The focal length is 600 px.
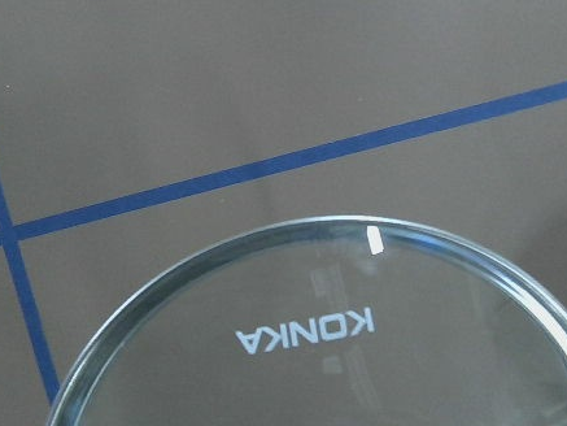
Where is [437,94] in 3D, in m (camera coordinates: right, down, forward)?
(0.095, -0.073, 0.367)

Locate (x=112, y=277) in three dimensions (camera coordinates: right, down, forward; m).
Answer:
(-0.108, 0.041, 0.389)

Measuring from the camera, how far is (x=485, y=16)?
361 mm

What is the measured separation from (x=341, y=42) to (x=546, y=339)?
0.746 ft

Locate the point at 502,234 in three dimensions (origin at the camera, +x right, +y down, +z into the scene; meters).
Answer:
(0.137, 0.013, 0.369)

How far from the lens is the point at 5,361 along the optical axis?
1.303ft

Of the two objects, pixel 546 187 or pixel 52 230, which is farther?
pixel 52 230

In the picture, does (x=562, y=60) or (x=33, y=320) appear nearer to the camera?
(x=562, y=60)

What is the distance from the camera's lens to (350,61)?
0.369 m

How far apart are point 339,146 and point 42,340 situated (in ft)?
0.743

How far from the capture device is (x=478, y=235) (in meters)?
0.371

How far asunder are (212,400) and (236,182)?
17.7 centimetres

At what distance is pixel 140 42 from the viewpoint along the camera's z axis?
0.378 metres

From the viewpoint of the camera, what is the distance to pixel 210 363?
225 mm

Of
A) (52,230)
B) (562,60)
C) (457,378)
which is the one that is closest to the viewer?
(457,378)

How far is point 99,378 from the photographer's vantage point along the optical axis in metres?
0.205

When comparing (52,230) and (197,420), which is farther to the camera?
(52,230)

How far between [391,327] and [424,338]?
0.013 metres

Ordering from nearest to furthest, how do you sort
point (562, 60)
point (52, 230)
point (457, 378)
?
point (457, 378) < point (562, 60) < point (52, 230)

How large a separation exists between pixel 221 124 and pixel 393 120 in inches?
4.22

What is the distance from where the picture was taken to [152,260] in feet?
1.266

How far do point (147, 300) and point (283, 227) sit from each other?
0.052 metres

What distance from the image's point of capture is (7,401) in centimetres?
39.9
